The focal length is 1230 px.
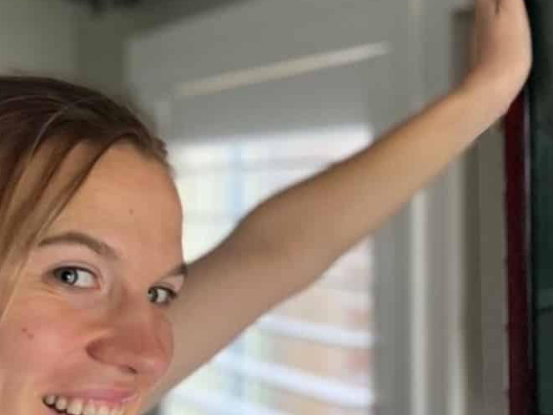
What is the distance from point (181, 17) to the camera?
2328mm

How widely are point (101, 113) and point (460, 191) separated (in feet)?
2.32

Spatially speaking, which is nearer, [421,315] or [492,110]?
[492,110]

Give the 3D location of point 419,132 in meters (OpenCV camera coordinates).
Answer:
(0.11, -0.06, 0.93)

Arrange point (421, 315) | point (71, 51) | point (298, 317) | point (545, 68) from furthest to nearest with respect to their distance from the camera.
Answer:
point (71, 51), point (298, 317), point (421, 315), point (545, 68)

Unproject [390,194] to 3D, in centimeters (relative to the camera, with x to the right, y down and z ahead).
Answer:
(9, -1, 100)

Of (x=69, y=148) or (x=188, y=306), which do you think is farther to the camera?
(x=188, y=306)

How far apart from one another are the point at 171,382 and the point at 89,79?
167 centimetres

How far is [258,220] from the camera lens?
3.71 ft

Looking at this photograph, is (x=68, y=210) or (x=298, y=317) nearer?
(x=68, y=210)

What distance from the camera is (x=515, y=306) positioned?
800 millimetres

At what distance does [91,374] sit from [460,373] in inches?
30.7

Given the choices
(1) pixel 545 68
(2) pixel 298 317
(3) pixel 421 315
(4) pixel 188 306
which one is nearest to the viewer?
(1) pixel 545 68

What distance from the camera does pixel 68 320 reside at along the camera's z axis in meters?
0.80

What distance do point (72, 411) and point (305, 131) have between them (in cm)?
108

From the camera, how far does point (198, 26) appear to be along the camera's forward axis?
2.15m

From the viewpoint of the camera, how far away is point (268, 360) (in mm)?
2006

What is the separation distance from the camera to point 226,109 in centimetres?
211

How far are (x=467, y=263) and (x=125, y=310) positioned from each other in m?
0.75

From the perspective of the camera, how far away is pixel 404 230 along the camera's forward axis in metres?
1.59

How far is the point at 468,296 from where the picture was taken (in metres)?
1.49

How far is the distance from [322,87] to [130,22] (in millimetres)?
874

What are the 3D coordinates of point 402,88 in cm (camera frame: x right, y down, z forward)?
(16, -15, 160)
